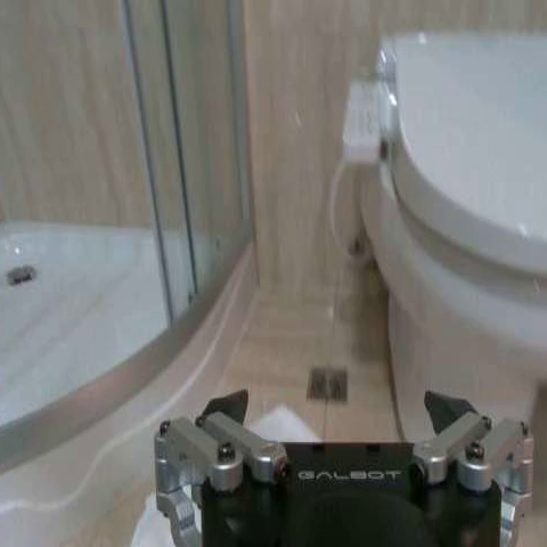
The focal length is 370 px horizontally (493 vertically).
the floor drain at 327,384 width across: 9.8 centimetres
